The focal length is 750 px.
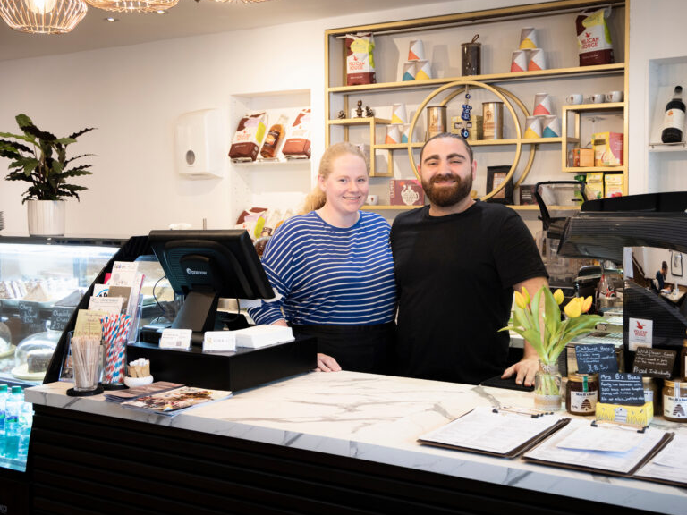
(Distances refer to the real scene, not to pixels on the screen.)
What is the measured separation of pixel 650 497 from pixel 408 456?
1.58 feet

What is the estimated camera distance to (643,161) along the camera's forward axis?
4.57 m

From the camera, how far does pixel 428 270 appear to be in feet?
9.36

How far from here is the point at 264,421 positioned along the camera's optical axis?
1816 millimetres

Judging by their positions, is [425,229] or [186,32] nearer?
[425,229]

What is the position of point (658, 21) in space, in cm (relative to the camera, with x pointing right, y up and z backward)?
(191, 143, -449)

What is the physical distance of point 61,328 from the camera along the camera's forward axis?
2.88 meters

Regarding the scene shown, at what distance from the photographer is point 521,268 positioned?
2.75m

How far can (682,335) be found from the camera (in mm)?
1852

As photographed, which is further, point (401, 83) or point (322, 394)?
point (401, 83)

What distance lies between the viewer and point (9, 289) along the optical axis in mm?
3046

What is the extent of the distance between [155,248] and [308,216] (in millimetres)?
614

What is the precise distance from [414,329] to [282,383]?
76cm

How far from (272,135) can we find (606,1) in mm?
2726

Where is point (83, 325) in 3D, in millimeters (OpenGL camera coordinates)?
(-774, -202, -2286)

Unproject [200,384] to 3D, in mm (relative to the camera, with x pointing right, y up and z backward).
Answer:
(-405, -363, -2165)

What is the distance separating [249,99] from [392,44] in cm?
141

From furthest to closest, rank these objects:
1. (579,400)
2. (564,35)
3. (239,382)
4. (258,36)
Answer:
(258,36)
(564,35)
(239,382)
(579,400)

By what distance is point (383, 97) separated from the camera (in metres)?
5.71

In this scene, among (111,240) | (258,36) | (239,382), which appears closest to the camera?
(239,382)

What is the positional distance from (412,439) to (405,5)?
4.31 m

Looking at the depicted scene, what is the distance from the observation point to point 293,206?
6.25 meters

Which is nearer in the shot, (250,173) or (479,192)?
(479,192)
